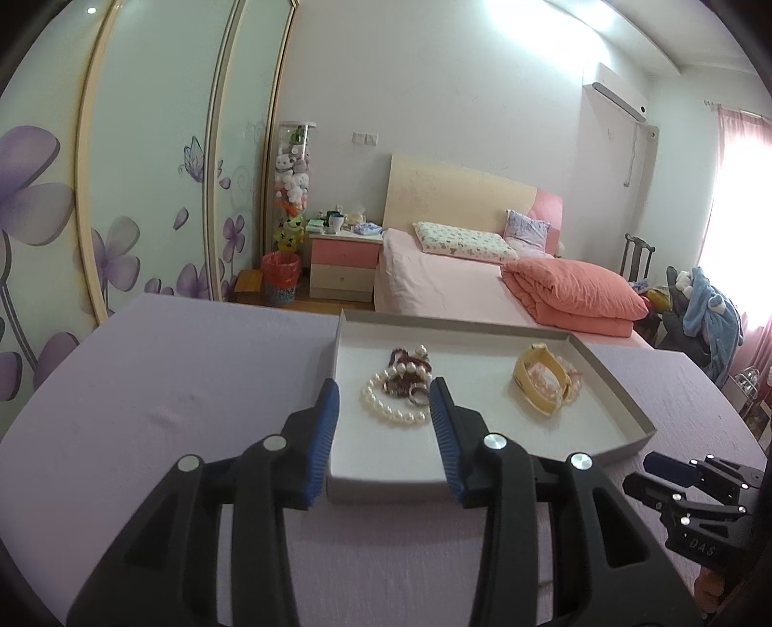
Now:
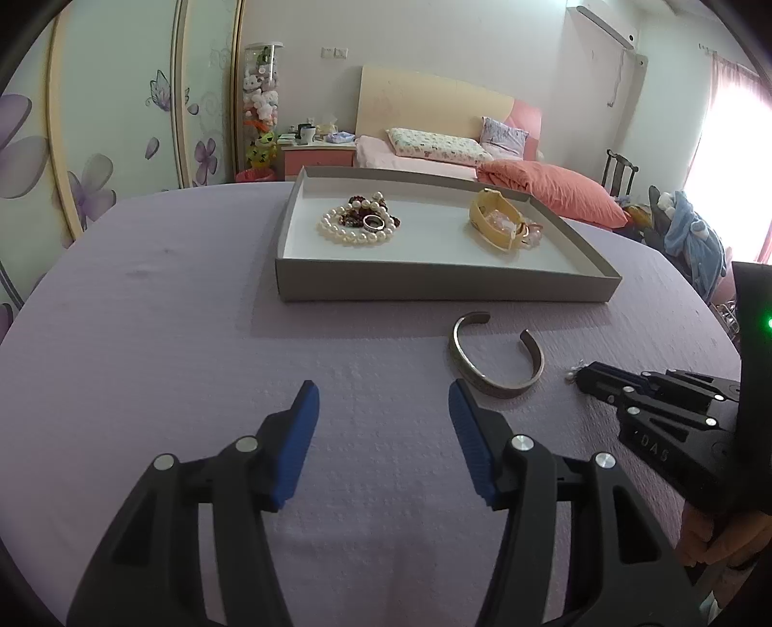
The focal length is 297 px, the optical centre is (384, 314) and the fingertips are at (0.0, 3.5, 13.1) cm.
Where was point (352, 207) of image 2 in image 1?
[397, 372]
